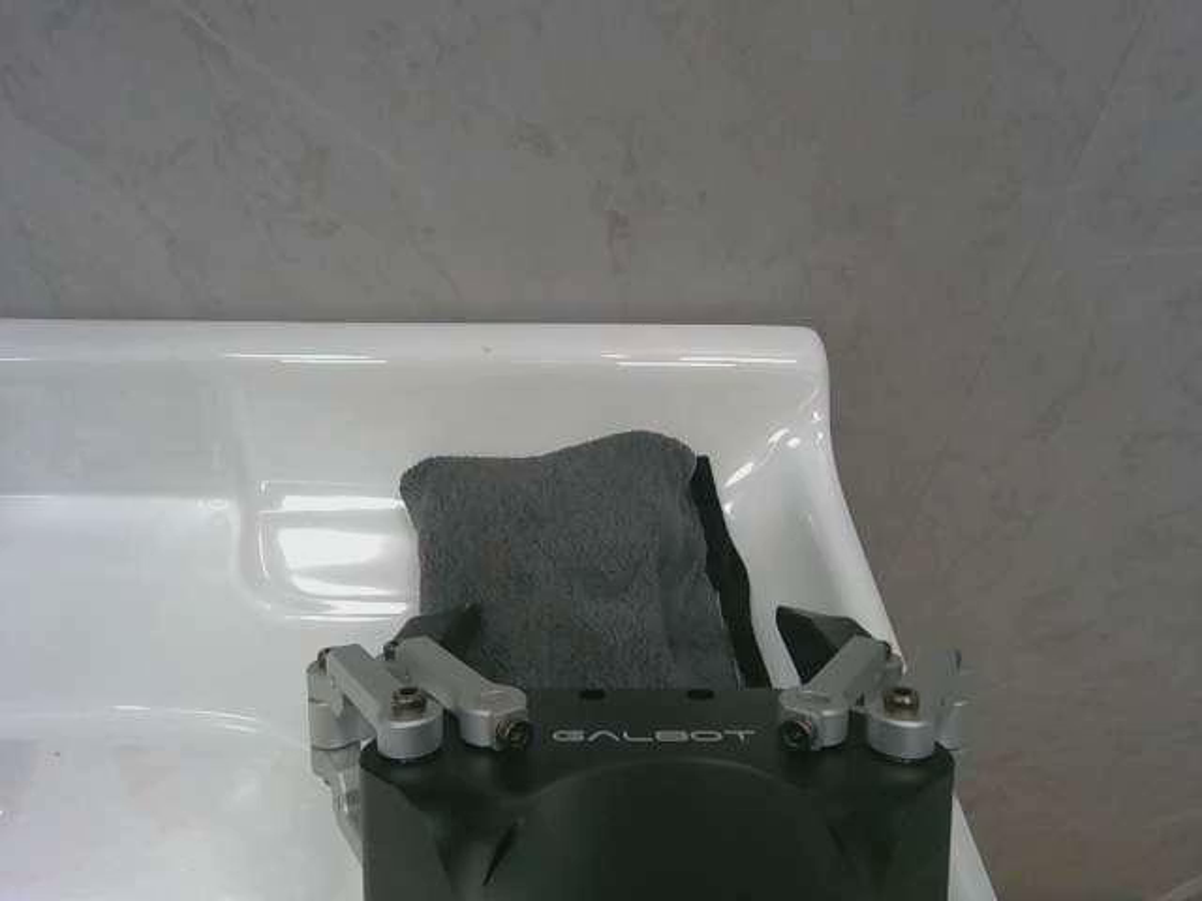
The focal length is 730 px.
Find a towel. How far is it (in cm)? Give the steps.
Position in the image: (564, 549)
Endpoints: (419, 595), (736, 554)
Size in the image = √((736 − 419)² + (595 − 554)²) = 320 px
Real size ≈ 10.5 cm
Depth = focal length × real size ÷ size in the image = 730 × 10.5 ÷ 320 = 24.0 cm
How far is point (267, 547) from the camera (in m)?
0.271
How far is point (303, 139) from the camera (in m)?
0.230
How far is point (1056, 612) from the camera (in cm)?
43.0
